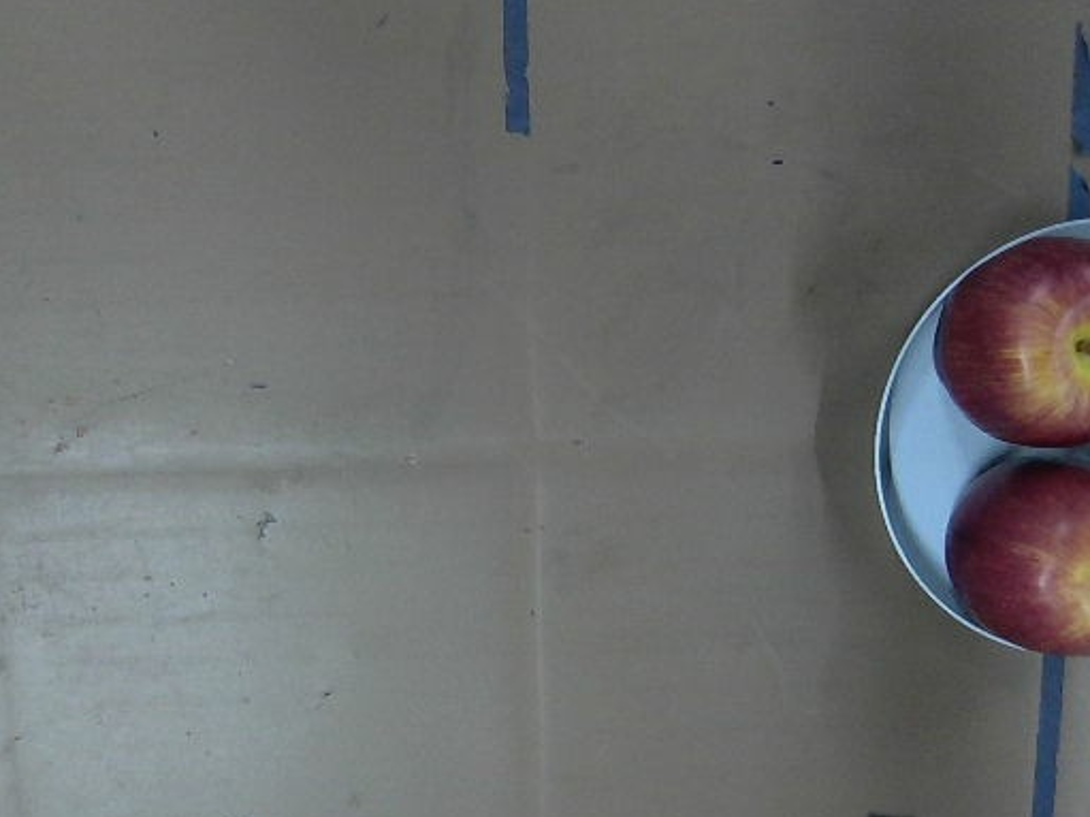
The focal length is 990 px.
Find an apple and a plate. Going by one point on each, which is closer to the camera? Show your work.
Apple: pixel (1046, 333), depth ≈ 34.9 cm
Plate: pixel (933, 451), depth ≈ 41.6 cm
Compare the depths: 34.9 < 41.6
Closer: apple
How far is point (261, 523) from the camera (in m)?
0.433
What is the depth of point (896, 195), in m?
0.408
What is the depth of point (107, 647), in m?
0.442
